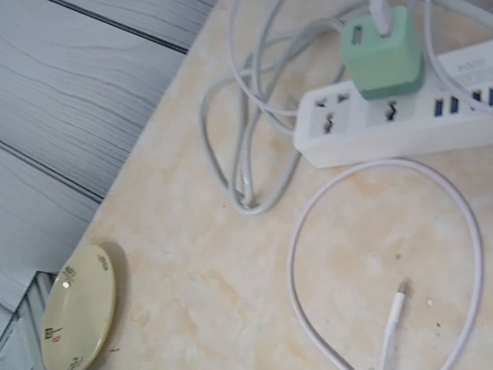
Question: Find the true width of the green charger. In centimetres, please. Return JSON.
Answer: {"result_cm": 4.5}

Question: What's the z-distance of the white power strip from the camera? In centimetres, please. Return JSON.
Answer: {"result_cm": 28.0}

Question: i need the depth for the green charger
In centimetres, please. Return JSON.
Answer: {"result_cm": 23.2}

